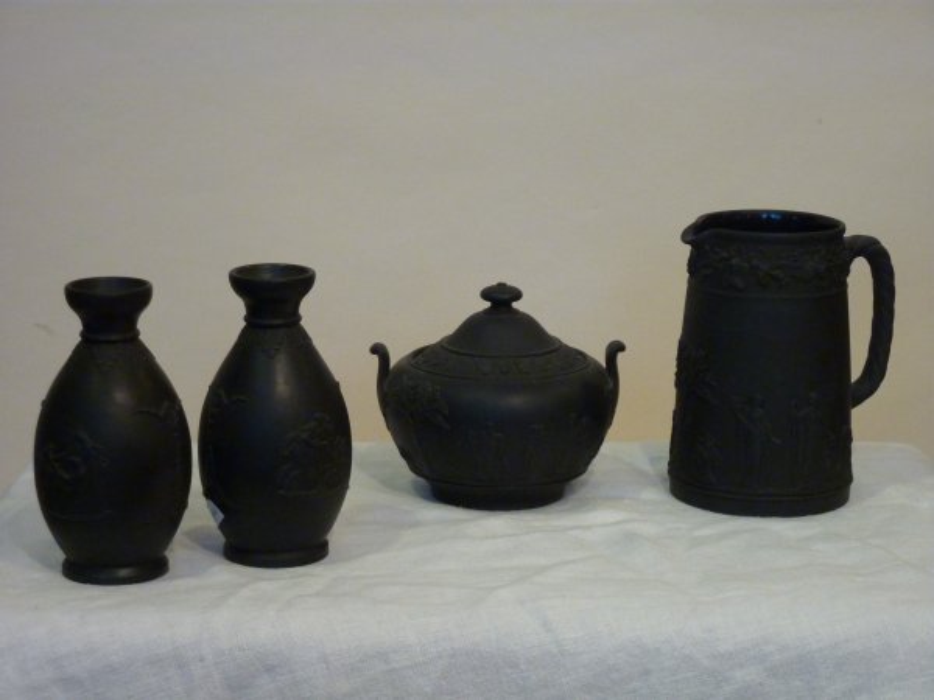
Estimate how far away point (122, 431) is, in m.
1.227
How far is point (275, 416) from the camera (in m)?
1.250
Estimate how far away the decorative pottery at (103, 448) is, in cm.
126.5
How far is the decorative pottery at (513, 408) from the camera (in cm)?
141.2
